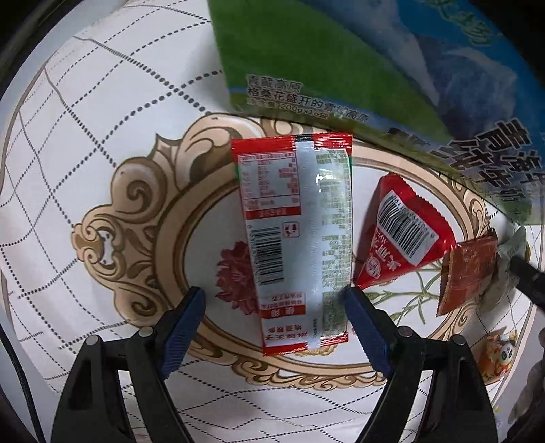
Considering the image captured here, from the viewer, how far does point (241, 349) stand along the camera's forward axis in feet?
0.410

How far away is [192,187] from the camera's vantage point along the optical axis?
0.100 meters

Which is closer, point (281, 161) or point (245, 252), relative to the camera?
point (281, 161)

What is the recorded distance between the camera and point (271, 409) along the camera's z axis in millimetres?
139

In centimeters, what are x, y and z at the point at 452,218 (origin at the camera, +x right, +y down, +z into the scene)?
(12.2, -1.3, 10.6)

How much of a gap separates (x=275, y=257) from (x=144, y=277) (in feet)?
0.273

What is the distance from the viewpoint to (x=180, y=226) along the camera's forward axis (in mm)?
104

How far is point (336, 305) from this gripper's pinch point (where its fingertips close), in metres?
0.043

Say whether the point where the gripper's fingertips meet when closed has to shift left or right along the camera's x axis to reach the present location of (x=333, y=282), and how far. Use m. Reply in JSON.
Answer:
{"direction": "right", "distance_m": 0.028}

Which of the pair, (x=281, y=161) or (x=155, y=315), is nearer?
(x=281, y=161)

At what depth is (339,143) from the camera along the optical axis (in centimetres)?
7.7

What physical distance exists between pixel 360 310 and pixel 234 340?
82 millimetres

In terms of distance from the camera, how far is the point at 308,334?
106 millimetres

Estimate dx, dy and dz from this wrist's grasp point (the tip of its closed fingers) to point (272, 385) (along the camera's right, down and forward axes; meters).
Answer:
(-0.003, 0.082, 0.004)

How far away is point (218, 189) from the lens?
0.330ft

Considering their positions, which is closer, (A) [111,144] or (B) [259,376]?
(A) [111,144]

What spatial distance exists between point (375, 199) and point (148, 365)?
127 millimetres

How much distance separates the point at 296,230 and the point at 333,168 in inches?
1.21

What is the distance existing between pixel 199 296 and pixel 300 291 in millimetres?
54

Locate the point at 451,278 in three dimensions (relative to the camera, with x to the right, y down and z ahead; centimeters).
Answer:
(12.7, 3.0, 11.0)

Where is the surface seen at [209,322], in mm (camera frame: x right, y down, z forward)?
(-41, 53, 118)

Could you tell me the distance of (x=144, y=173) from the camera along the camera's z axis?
0.094 meters

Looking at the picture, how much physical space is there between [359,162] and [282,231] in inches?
2.20

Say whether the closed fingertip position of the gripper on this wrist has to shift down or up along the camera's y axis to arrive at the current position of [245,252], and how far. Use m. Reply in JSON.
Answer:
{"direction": "up", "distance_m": 0.027}

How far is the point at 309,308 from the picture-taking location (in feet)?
0.332
